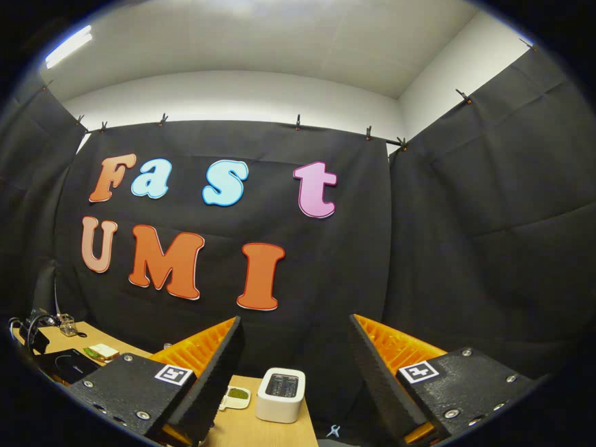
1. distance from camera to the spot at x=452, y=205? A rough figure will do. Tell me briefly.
About 612 mm.
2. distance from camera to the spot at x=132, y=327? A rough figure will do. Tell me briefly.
About 658 mm.
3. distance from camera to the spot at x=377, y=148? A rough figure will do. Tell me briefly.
About 983 mm.
